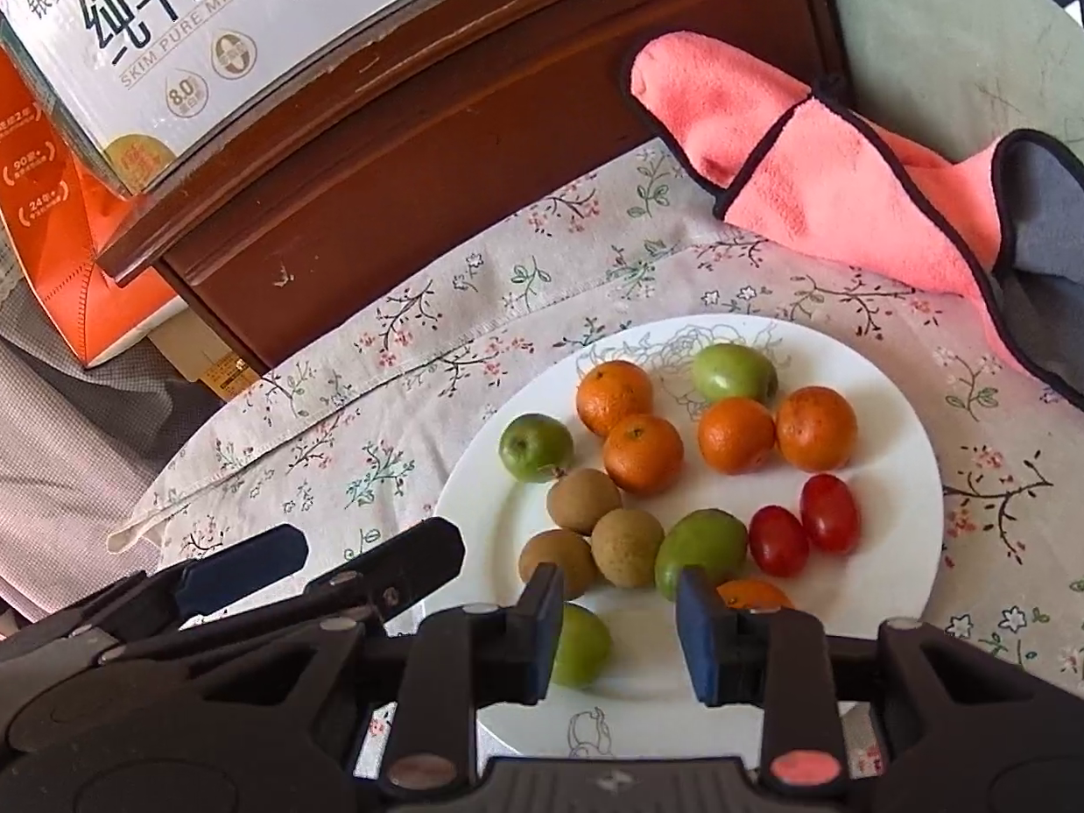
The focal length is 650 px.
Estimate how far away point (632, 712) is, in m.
0.200
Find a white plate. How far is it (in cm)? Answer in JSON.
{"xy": [638, 712], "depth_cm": 20.0}
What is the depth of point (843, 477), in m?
0.228
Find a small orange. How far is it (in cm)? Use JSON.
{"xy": [644, 451], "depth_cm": 24.7}
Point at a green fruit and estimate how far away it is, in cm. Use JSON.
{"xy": [711, 539], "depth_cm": 21.0}
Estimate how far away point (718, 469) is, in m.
0.243
